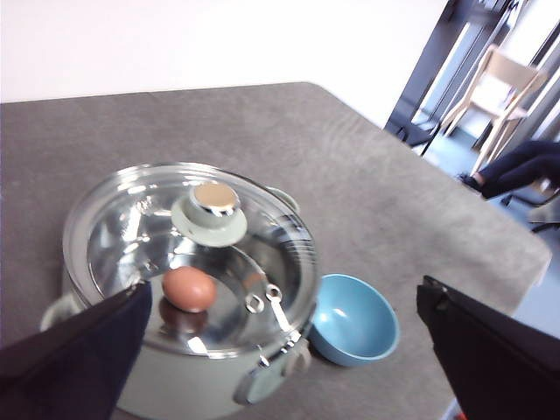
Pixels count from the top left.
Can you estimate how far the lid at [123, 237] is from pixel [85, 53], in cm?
49.0

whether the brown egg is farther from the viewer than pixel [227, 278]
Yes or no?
no

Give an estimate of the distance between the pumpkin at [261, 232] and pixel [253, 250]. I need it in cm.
no pumpkin visible

